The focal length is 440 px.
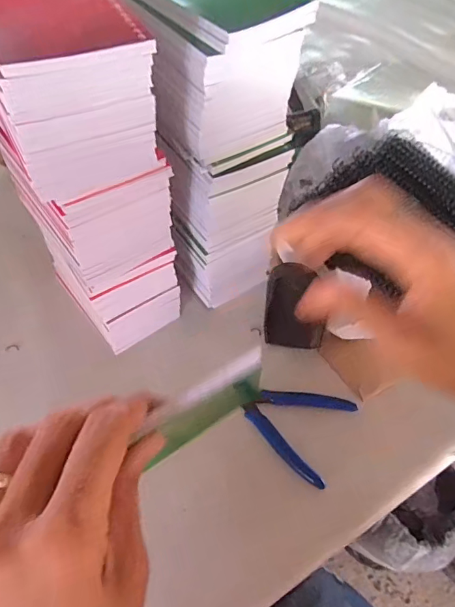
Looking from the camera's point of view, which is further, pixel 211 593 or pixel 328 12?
pixel 328 12

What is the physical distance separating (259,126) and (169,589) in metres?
0.368

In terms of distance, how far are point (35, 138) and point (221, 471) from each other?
11.76 inches

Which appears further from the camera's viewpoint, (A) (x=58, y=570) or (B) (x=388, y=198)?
(B) (x=388, y=198)

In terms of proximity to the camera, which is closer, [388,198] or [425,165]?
[388,198]

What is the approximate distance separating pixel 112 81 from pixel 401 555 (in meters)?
0.853

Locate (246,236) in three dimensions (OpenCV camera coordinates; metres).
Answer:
(0.018, -0.063, 0.425)

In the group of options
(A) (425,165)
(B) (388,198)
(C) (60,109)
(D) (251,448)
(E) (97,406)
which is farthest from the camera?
(A) (425,165)

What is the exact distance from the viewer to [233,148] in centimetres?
34.5

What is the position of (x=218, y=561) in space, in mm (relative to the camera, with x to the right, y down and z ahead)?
(-8, 220, 355)

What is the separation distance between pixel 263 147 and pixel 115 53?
0.471ft

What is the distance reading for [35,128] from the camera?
25.4cm

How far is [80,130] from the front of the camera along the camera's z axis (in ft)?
0.890

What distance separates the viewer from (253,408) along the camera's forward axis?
416 mm

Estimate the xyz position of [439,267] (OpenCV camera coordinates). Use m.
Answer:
(0.098, -0.016, 0.202)

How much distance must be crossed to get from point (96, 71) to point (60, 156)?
53 millimetres

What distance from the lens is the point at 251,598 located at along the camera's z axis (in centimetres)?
34.5

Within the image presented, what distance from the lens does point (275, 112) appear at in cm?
34.7

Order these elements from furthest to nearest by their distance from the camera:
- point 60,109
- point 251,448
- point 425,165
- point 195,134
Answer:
point 425,165 > point 251,448 > point 195,134 > point 60,109

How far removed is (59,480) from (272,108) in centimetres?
29.9

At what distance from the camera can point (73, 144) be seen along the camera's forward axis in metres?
0.276

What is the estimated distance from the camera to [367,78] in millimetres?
748

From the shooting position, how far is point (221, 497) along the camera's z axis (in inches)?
15.03
